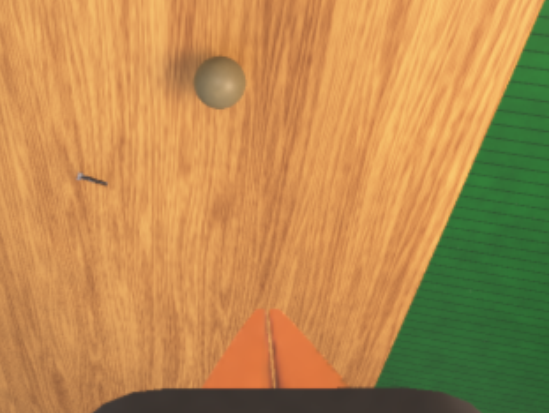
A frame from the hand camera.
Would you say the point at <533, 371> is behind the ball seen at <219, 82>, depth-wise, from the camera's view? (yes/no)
yes

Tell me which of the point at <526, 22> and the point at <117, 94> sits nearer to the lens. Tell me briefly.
Closer: the point at <526, 22>

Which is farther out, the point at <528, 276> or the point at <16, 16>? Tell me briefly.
The point at <528, 276>, it's more distant.

